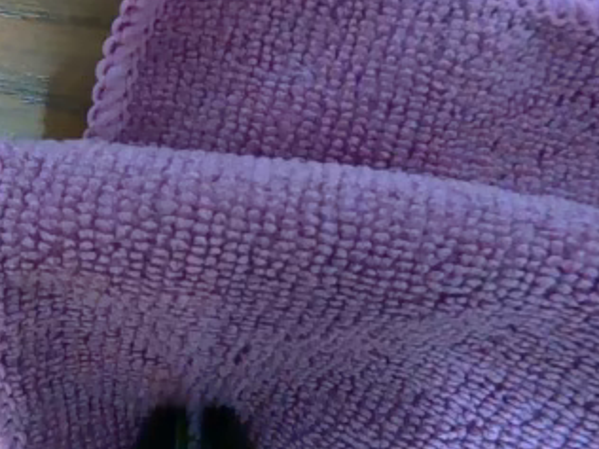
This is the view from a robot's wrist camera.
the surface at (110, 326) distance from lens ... 0.08m.
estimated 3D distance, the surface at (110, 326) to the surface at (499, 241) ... 0.05m.
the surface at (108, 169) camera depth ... 0.07m.
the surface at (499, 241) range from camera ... 0.08m.
